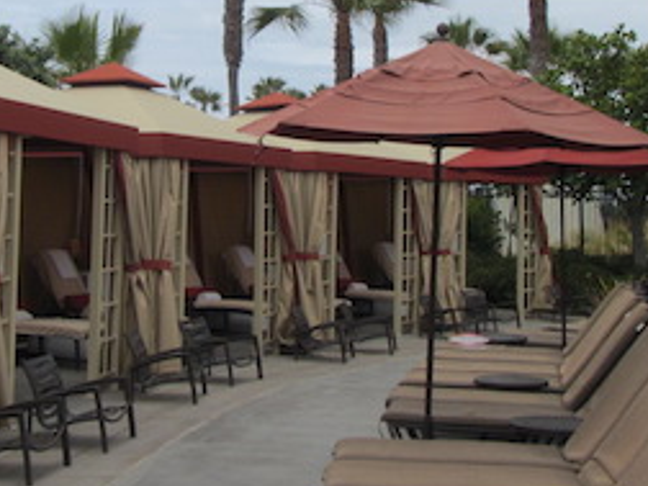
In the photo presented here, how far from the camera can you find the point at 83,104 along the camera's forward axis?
38.1ft

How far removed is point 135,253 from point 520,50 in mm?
28741

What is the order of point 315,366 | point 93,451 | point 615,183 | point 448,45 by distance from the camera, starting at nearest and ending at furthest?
point 448,45, point 93,451, point 315,366, point 615,183

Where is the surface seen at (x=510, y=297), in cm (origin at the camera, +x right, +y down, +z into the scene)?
(305, 86, 2045)

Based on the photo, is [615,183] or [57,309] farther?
[615,183]

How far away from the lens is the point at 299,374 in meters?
12.7

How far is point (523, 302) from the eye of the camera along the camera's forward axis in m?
19.5

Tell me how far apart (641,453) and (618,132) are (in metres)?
2.63

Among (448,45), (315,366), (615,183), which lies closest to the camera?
(448,45)

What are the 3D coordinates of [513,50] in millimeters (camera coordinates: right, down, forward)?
(6193, -6331, 39957)

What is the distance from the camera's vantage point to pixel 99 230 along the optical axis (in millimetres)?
10848

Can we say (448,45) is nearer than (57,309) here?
Yes

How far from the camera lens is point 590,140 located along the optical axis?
661 centimetres

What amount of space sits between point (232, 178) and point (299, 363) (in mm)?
5147

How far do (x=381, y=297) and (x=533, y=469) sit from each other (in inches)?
442

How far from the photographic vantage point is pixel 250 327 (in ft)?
50.1

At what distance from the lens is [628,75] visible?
18608mm

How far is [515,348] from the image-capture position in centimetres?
1048

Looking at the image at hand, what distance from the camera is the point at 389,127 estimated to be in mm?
6147

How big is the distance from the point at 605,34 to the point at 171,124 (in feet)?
31.4

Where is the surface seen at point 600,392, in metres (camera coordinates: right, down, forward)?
(1.45, 0.77, 6.65)

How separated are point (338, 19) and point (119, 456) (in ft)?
57.7
